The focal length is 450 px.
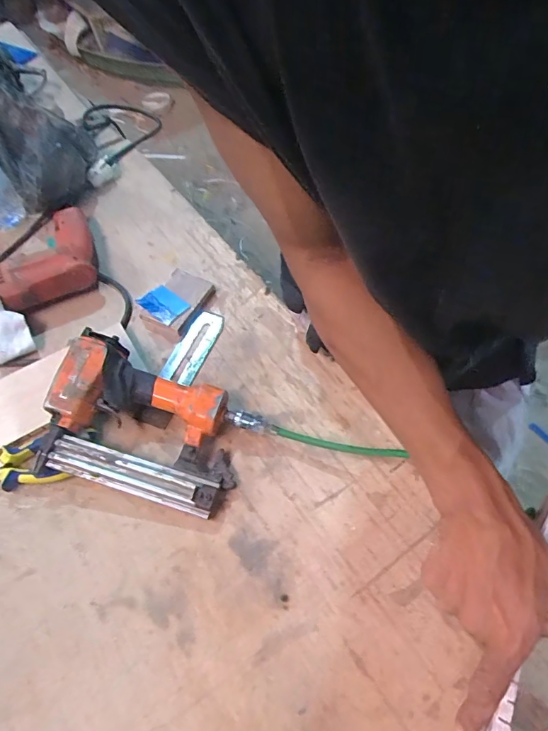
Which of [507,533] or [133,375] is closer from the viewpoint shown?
[507,533]

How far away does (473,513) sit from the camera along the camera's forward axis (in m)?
0.338

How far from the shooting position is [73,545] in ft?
1.569

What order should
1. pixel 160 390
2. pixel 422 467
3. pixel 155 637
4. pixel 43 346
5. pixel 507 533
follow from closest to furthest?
1. pixel 507 533
2. pixel 422 467
3. pixel 155 637
4. pixel 160 390
5. pixel 43 346

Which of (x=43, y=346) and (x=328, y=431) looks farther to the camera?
(x=43, y=346)

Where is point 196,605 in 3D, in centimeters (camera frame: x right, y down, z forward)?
(-7.7, 23.7, 44.7)

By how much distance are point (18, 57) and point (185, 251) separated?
0.619 m

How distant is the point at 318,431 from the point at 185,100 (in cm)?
238.1

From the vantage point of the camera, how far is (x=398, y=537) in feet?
1.546

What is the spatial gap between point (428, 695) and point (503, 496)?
0.205 meters

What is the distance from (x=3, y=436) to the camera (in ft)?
1.740

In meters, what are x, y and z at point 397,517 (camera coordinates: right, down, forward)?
(0.133, 0.163, 0.484)

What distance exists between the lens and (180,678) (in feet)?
1.358

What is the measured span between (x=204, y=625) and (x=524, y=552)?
29.5 cm

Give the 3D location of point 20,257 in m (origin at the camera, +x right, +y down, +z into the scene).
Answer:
(-0.354, -0.151, 0.631)

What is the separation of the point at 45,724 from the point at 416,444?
409mm

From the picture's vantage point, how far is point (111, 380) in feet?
1.662

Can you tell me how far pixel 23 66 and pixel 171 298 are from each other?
656 mm

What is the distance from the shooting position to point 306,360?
23.04 inches

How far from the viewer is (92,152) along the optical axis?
0.753m

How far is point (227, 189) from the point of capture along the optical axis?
194.6 centimetres

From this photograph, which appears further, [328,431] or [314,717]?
[328,431]

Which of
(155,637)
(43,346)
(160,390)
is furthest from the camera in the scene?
(43,346)
